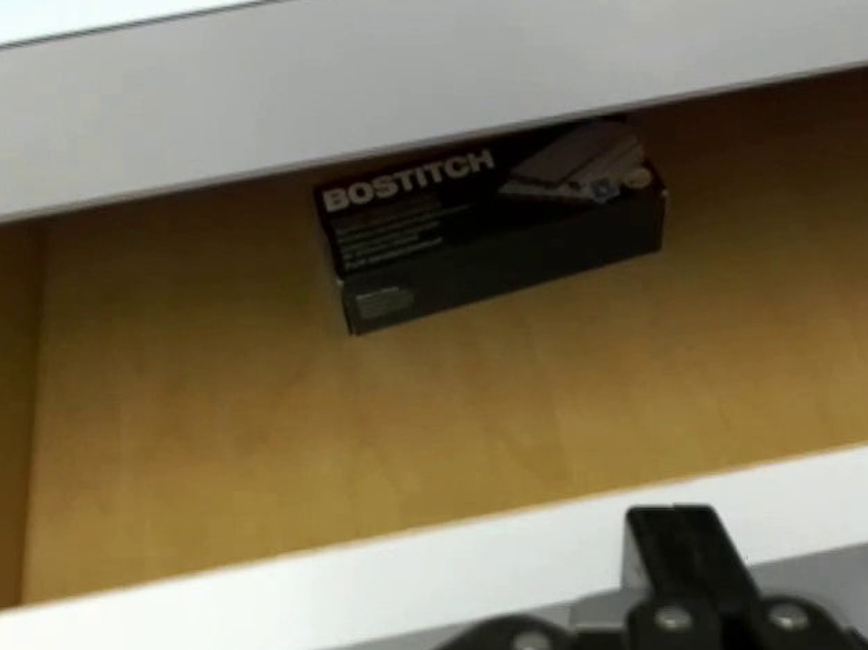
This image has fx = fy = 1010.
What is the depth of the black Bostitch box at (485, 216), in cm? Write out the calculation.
Real size ≈ 11.1 cm
Edges: (330, 261), (655, 169)
Size in the image = sqrt((655 - 330)^2 + (261 - 169)^2) = 338 px
Distance from the camera = focal length * real size / size in the image = 1010 * 11.1 / 338 = 33.2 cm
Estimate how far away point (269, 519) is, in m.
0.30
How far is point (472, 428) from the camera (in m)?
0.31
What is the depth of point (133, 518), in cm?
31.0
